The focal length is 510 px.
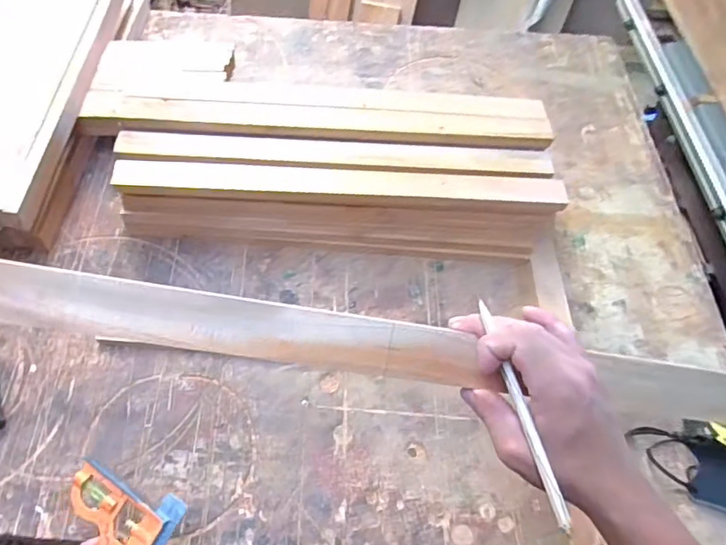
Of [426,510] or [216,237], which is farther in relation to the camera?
[216,237]

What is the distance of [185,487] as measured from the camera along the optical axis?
1.891ft

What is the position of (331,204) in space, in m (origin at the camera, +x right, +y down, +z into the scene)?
(-0.049, -0.098, 0.747)

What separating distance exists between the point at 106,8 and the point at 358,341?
32.21 inches

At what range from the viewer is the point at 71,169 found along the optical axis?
79.6cm

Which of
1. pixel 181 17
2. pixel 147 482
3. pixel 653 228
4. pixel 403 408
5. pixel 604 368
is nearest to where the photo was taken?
pixel 604 368

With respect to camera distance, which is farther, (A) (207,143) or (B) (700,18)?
(B) (700,18)

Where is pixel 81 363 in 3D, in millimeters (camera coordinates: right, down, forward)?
(-375, 122, 634)

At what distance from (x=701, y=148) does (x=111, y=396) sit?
1.084m

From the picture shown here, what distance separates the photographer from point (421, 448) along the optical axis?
25.68 inches

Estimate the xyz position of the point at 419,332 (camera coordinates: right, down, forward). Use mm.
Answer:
(39, 45, 383)

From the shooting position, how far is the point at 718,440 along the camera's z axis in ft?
2.264

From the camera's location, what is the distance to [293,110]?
774mm

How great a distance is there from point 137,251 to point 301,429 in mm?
365

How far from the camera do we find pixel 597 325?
0.791 metres

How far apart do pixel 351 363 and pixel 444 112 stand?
20.25 inches

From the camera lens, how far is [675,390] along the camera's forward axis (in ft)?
1.403

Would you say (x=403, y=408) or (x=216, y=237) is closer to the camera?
(x=403, y=408)

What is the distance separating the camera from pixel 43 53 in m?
0.769

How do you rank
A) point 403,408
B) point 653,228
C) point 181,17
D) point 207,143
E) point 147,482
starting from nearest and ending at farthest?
point 147,482 → point 403,408 → point 207,143 → point 653,228 → point 181,17

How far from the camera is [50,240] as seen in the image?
724mm

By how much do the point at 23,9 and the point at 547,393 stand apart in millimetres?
1019

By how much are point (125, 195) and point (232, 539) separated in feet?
1.506
